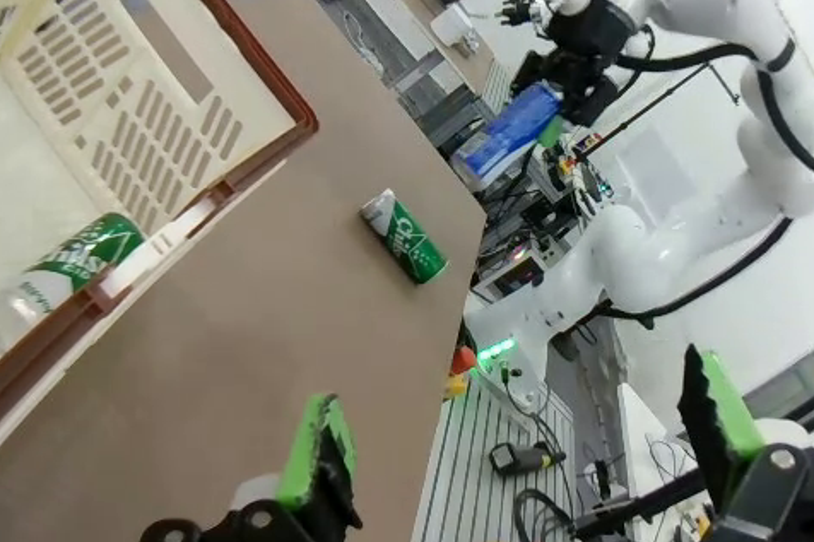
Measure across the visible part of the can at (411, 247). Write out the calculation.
Actual span ≈ 13.5 cm
Opposite edges: (373, 199), (435, 277)
Span in the image = sqrt((435 - 373)^2 + (277 - 199)^2) = 100 px
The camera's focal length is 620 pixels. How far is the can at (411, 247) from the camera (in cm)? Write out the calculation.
Depth = focal length * actual span / span in the image = 620 * 13.5 / 100 = 83.7 cm
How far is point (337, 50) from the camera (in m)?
1.094
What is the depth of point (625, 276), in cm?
100.7
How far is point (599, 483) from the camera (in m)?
1.216
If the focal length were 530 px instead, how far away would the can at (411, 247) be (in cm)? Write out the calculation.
Depth = focal length * actual span / span in the image = 530 * 13.5 / 100 = 71.5 cm
